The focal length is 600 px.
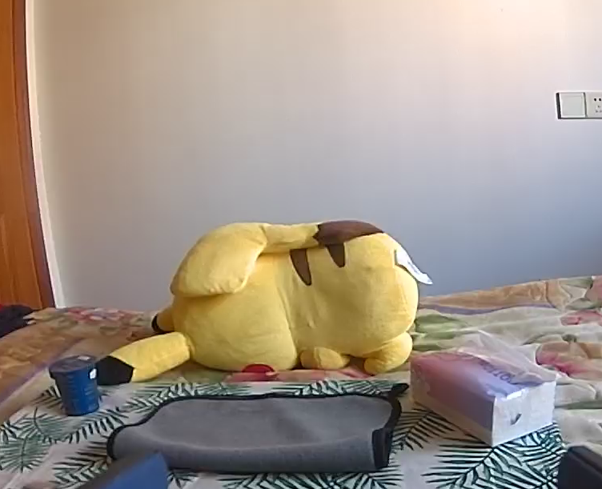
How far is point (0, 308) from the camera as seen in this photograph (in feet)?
3.801

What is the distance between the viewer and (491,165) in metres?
1.769

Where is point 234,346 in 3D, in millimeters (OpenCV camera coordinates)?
(-100, 148, 867)

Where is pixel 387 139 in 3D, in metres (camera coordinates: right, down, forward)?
(0.267, -0.333, 1.836)

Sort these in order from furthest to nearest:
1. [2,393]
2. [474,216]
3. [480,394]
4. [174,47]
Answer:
1. [174,47]
2. [474,216]
3. [2,393]
4. [480,394]

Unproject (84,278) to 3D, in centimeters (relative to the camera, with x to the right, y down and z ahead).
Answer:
(-83.5, 11.5, 217.6)

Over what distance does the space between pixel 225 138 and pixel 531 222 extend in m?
1.029

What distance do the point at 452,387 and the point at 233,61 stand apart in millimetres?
1573

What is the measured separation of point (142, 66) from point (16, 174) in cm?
59.8

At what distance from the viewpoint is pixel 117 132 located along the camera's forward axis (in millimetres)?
2046

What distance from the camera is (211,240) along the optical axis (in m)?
0.908

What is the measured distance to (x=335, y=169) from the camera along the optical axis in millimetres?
1891

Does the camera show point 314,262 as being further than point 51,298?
No

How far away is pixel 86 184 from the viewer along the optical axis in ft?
6.920

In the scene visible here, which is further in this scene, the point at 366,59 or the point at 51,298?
the point at 51,298

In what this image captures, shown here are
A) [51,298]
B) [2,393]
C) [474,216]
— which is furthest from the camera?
[51,298]

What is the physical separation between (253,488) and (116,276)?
175.9cm

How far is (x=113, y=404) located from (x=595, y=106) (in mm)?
1614

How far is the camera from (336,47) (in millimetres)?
1829

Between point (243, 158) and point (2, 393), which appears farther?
point (243, 158)

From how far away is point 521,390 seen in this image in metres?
0.542

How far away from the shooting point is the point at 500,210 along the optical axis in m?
1.785

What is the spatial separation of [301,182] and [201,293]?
3.617ft
